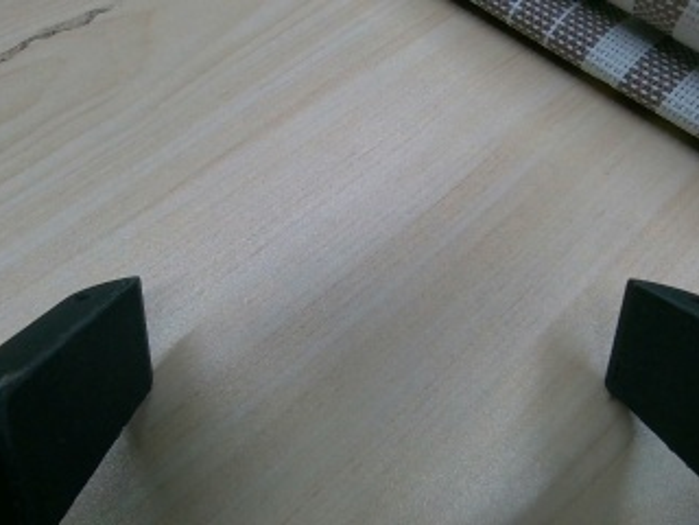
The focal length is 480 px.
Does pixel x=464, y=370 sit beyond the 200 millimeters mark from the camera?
No
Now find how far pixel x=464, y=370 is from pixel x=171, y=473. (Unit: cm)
About 6.3 centimeters
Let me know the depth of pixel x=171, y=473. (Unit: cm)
About 9.1 centimeters
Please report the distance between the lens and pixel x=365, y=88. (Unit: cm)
About 13.6 centimeters
